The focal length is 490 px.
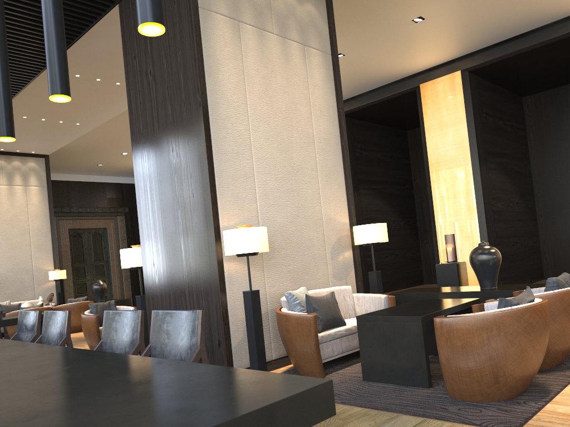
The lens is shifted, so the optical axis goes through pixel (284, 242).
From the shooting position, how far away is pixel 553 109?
10.7m

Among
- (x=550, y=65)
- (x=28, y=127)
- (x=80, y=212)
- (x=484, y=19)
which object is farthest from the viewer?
(x=80, y=212)

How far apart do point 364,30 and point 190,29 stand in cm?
396

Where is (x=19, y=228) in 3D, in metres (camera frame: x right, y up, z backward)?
(-6.19, 0.34, -11.48)

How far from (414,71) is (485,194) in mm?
2727

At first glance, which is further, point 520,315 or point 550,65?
point 550,65

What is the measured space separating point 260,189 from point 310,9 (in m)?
2.38

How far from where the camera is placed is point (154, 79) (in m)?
4.85

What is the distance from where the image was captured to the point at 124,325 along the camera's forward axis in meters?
2.96

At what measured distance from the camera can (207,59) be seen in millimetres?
4472

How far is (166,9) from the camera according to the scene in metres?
4.65

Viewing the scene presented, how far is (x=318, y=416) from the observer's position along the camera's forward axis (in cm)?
124

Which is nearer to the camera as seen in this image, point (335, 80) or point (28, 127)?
point (335, 80)

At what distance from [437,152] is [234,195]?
6.14 m

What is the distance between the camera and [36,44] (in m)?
5.98

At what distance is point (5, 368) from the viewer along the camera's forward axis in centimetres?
201

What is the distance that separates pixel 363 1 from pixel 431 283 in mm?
8051

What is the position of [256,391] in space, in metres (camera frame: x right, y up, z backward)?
(-0.07, -0.38, -1.25)

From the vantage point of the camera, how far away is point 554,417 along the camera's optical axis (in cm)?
275

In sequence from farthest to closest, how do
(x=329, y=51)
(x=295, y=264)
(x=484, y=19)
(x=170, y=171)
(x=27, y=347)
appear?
1. (x=484, y=19)
2. (x=329, y=51)
3. (x=295, y=264)
4. (x=170, y=171)
5. (x=27, y=347)

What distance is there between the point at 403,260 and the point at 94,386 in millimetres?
11447

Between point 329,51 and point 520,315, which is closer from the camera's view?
point 520,315

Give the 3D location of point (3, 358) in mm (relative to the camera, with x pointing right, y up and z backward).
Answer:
(-1308, -541, -2291)
